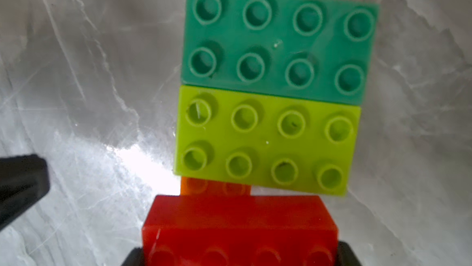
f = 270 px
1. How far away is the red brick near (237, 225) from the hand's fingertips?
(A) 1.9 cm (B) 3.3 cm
A
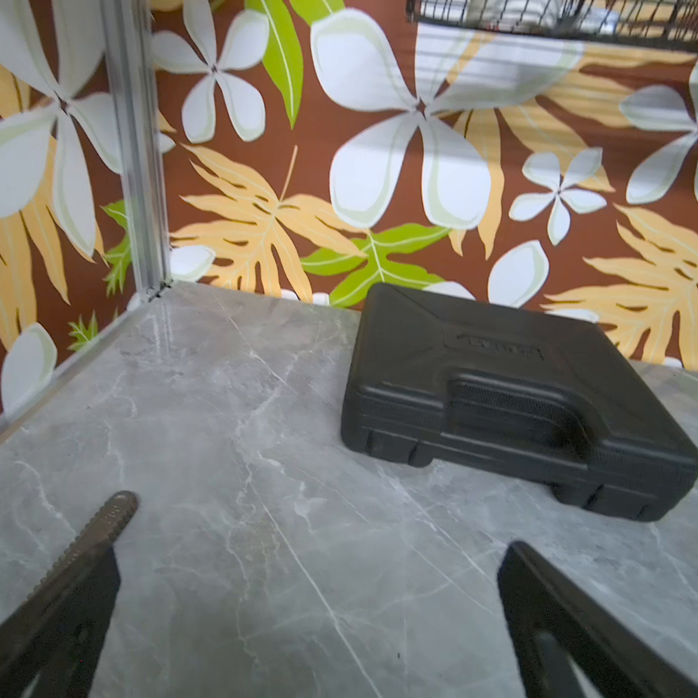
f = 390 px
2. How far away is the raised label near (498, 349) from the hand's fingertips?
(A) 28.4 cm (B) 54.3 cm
A
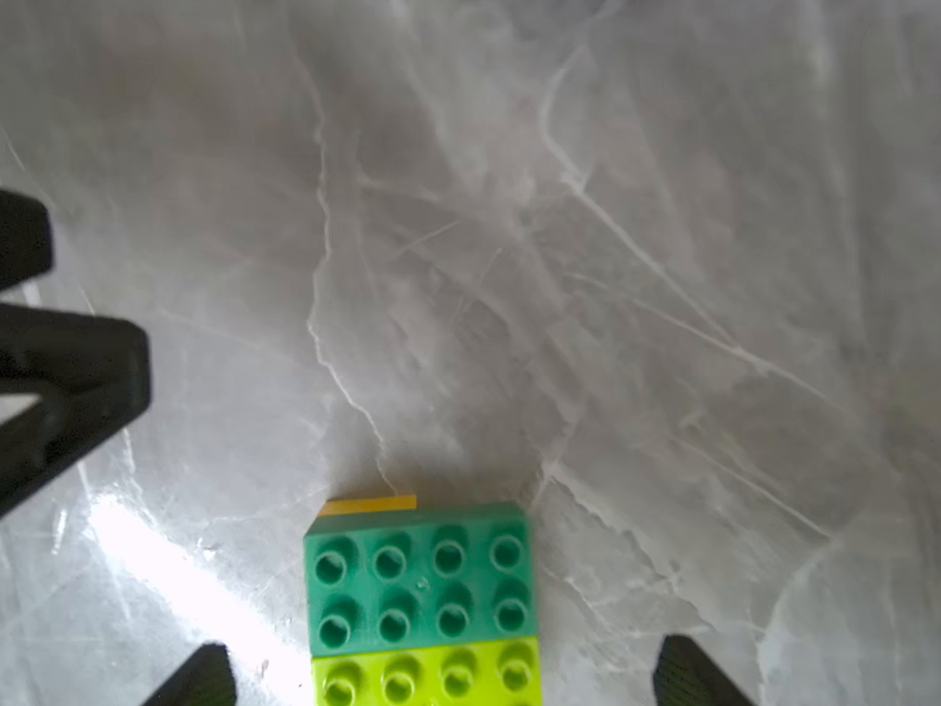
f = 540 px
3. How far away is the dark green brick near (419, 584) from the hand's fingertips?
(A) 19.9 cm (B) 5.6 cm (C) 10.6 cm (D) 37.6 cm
B
